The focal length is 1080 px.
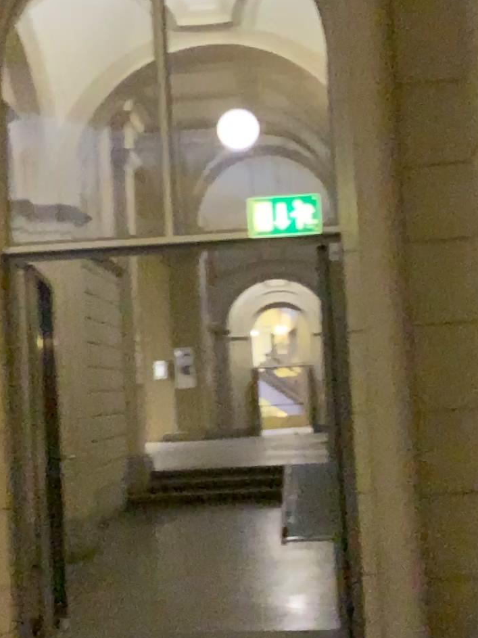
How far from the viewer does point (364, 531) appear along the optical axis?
4603mm

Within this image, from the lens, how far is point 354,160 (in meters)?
4.64

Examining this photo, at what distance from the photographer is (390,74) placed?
4.76 metres

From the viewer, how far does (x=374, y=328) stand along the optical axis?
15.0ft

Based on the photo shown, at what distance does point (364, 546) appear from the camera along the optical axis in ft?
15.1

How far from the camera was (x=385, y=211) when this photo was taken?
4661 mm

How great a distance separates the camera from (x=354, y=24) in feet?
15.4

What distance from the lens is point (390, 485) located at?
456 cm

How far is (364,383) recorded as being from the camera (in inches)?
180
